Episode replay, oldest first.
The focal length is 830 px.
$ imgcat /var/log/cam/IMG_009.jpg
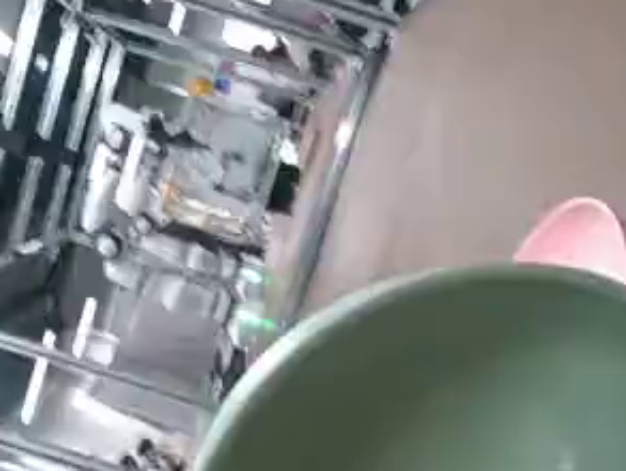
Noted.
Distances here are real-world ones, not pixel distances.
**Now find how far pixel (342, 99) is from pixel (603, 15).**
2.33 m

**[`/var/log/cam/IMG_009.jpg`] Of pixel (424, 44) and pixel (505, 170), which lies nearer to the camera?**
Pixel (505, 170), it seems.

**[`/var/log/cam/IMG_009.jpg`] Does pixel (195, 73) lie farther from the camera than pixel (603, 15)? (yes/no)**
Yes.

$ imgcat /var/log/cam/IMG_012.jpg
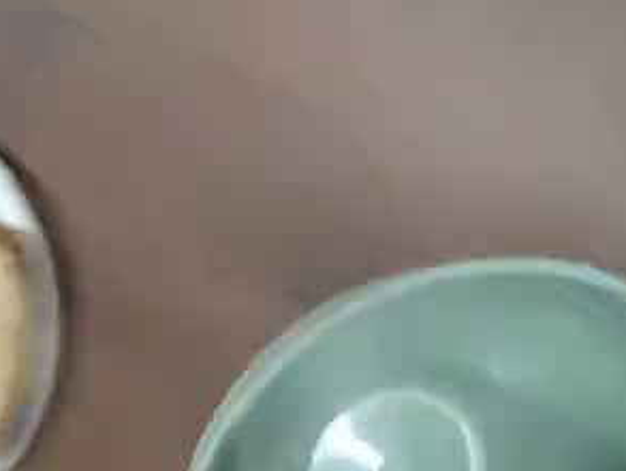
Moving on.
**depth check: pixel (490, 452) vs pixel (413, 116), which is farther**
My answer is pixel (413, 116).

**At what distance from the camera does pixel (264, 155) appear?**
Pixel (264, 155) sits about 0.31 m away.

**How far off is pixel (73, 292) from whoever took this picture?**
That's 0.33 m.

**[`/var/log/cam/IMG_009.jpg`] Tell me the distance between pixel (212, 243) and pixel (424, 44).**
The distance is about 2.73 m.

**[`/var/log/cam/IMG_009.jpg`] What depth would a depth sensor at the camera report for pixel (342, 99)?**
2.92 m.

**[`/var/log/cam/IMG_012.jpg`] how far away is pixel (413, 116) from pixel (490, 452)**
About 0.14 m.

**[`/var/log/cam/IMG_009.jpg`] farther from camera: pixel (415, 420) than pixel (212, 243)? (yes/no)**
No.

